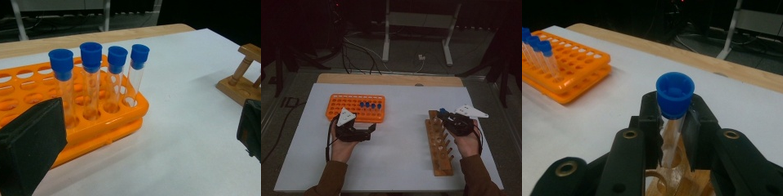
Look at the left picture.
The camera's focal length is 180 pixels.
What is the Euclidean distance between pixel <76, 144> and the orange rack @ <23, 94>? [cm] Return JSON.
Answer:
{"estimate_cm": 7.8}
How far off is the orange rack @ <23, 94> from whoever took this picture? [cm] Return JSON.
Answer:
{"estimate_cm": 18.5}
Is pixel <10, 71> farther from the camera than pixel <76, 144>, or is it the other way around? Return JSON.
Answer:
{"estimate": "pixel <10, 71>"}
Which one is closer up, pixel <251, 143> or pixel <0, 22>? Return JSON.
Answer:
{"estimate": "pixel <251, 143>"}
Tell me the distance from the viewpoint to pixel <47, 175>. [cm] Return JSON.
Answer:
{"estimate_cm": 17.4}
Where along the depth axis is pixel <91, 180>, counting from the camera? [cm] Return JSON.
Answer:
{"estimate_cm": 17.7}
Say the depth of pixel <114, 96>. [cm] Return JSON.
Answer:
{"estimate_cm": 17.4}
